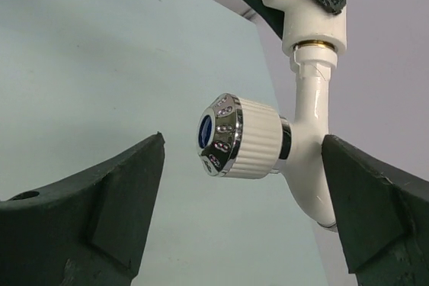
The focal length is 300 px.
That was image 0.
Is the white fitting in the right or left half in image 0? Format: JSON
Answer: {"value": "right"}
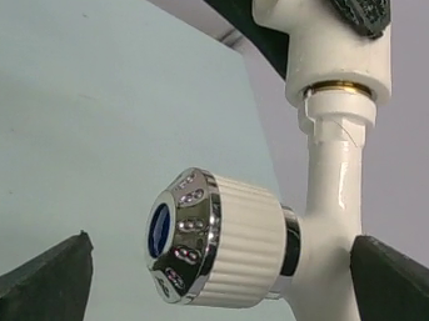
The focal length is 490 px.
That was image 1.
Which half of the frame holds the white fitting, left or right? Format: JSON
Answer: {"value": "right"}
